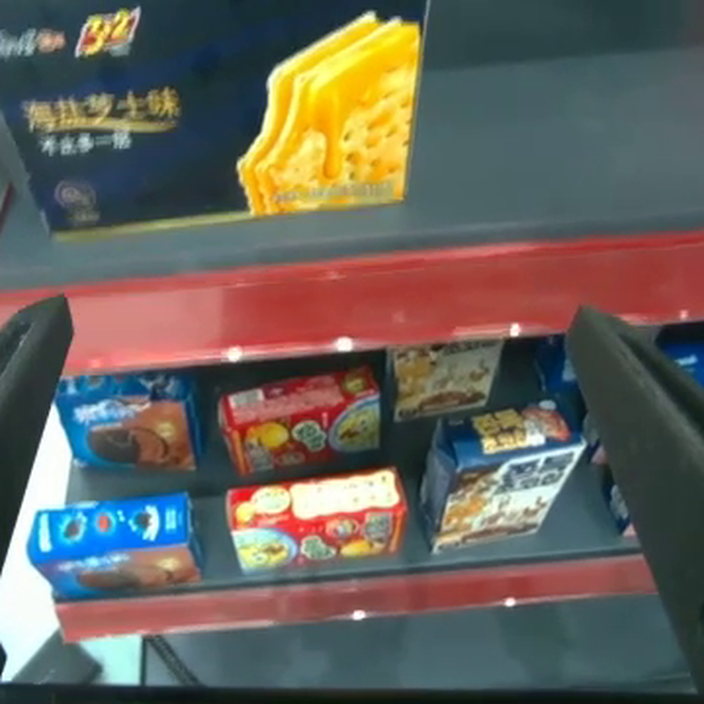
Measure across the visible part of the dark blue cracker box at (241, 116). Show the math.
True size ~ 15.4 cm
Edges: (2, 116), (413, 116)
Size in the image = 413 - 2 = 411 px
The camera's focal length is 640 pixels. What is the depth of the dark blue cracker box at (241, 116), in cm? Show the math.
Distance = focal length * true size / size in the image = 640 * 15.4 / 411 = 24.0 cm
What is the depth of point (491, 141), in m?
0.295
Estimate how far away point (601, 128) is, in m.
0.300
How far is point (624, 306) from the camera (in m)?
0.268
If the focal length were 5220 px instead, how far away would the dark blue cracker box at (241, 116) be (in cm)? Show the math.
Distance = focal length * true size / size in the image = 5220 * 15.4 / 411 = 195.6 cm
